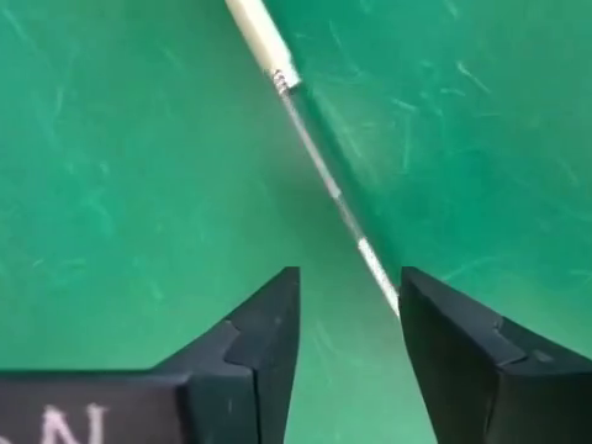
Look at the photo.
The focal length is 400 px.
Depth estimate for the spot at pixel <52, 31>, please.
186 mm
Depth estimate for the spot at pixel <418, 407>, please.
153 mm
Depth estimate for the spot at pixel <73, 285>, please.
198 mm
